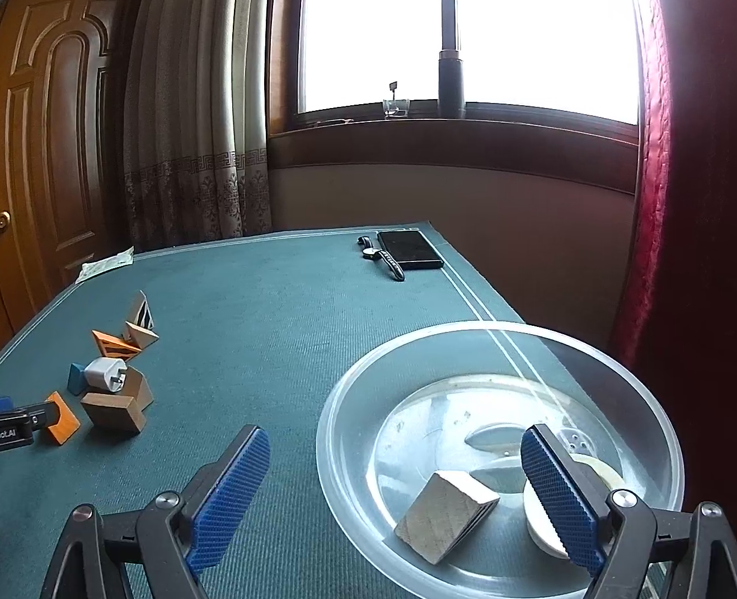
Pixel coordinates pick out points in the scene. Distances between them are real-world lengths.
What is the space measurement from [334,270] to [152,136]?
991 mm

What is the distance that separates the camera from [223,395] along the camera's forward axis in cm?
25.3

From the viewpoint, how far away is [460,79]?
681 mm

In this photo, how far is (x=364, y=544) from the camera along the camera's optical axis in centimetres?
11.5

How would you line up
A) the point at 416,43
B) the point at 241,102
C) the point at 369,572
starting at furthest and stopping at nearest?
the point at 241,102 → the point at 416,43 → the point at 369,572

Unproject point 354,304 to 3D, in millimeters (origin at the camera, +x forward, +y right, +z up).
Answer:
(382, -16, -6)

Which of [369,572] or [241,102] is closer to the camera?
[369,572]

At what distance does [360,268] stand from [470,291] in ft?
0.52

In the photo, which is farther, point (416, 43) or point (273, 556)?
point (416, 43)

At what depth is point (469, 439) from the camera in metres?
0.20

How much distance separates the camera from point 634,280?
466mm

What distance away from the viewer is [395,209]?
846mm

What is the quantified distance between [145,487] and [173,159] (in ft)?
3.67

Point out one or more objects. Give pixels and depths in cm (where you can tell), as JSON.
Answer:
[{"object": "pale wooden wedge", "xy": [446, 515], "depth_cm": 13.6}, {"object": "white round lid", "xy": [539, 526], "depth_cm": 12.0}, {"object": "clear bowl", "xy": [340, 414]}, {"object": "red curtain", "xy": [732, 218]}]

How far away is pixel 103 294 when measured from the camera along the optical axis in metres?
0.46

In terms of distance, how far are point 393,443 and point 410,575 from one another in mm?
107

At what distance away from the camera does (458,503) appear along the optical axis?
0.14 metres

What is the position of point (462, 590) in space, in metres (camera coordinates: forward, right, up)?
(0.091, 0.033, -0.108)
